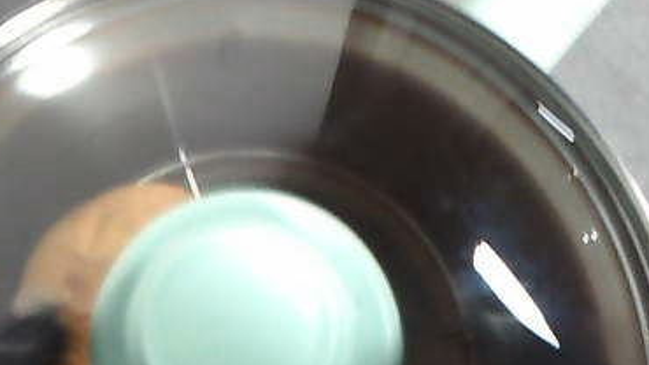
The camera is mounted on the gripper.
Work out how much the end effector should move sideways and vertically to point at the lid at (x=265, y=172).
0.1 cm left / 0.0 cm up
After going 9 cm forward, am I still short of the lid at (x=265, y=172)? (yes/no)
no
